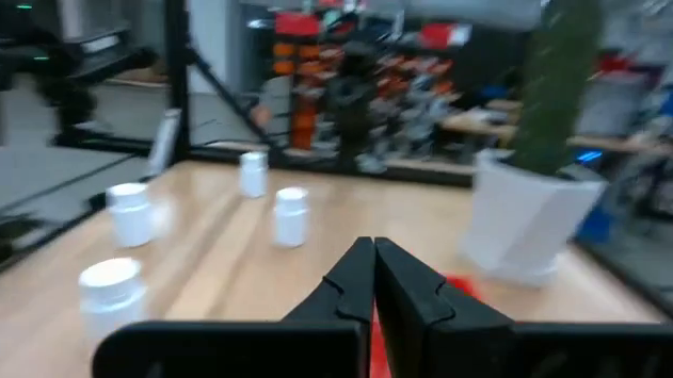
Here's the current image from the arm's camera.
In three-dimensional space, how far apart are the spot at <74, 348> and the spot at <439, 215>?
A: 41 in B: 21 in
B

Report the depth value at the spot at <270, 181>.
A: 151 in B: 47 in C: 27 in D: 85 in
C

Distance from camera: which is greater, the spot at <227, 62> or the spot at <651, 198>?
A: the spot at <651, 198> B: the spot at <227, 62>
B

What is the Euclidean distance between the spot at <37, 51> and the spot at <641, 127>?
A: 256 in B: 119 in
B

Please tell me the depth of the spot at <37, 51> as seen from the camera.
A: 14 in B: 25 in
B

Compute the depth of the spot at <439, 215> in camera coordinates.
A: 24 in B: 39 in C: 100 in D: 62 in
A

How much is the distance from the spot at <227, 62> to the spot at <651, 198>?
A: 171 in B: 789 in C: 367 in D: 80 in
A

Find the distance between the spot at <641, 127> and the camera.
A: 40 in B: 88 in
B

